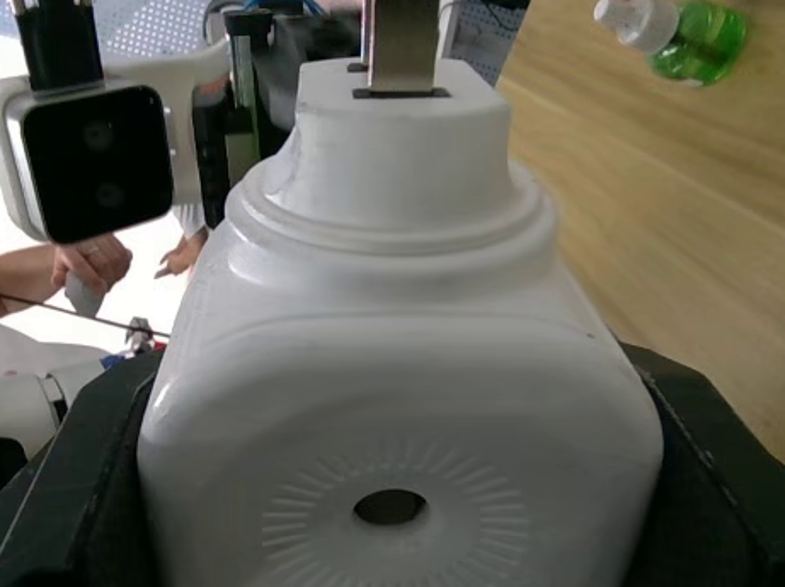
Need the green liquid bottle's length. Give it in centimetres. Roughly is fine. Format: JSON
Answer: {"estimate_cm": 7}
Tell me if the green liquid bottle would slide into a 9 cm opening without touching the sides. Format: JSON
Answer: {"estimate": true}
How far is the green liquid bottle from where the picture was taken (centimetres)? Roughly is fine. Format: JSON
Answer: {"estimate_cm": 37}
